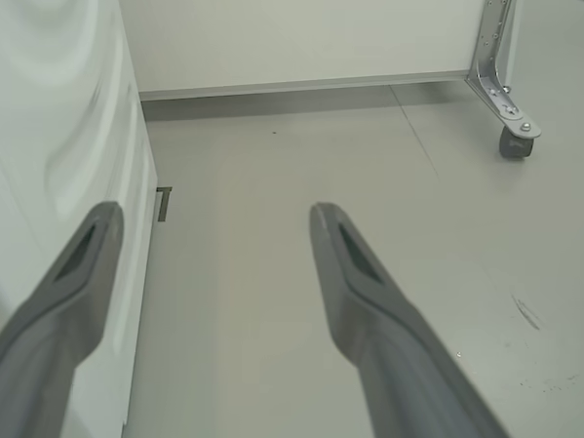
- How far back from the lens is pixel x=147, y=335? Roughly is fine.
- 59 centimeters.
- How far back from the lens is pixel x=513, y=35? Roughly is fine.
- 90 centimeters.
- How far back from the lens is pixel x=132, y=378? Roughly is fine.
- 54 centimeters.
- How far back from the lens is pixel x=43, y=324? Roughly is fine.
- 7 centimeters.
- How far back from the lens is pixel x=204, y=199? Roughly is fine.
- 78 centimeters.
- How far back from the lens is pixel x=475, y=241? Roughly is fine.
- 73 centimeters.
